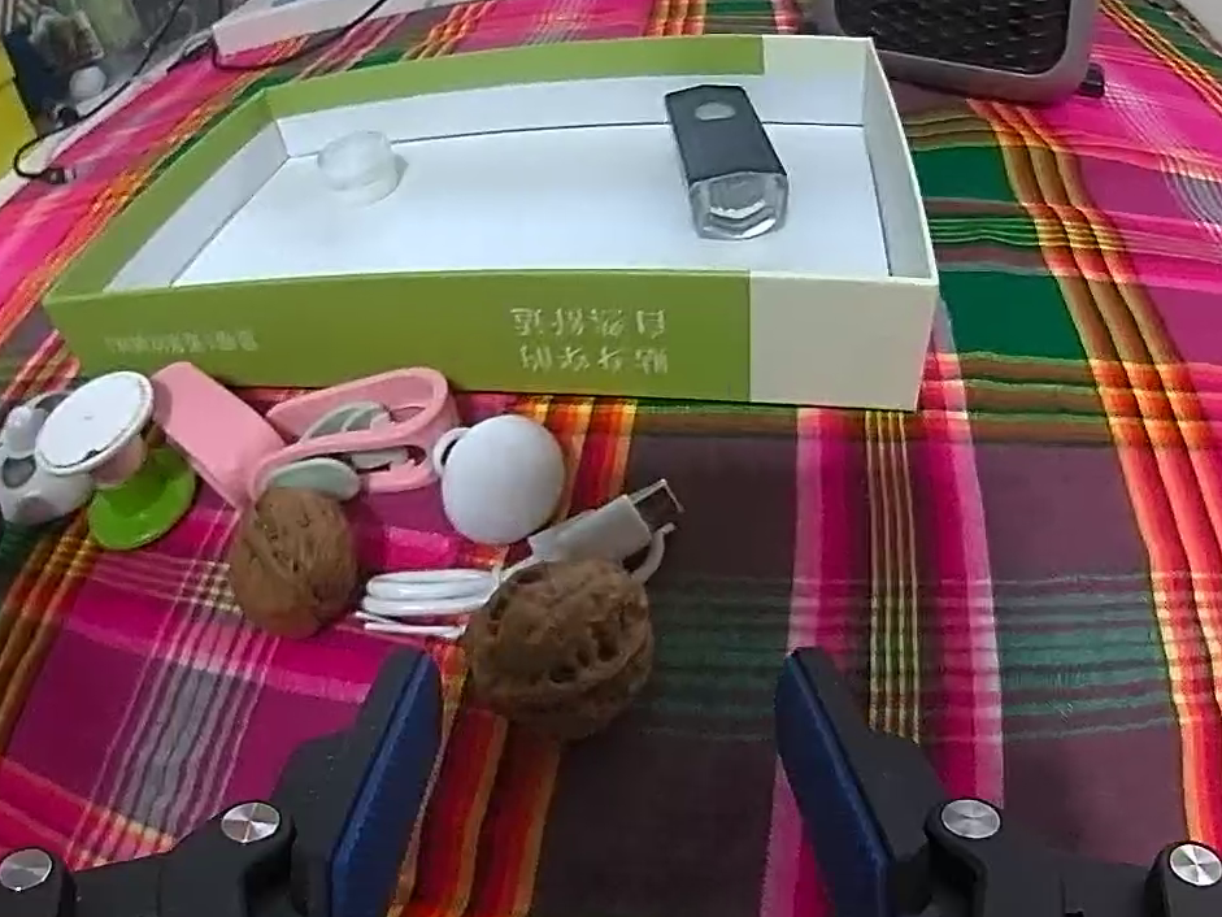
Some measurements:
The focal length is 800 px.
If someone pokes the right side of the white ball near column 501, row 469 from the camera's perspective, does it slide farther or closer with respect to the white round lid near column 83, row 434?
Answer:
closer
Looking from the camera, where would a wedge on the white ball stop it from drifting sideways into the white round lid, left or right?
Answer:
left
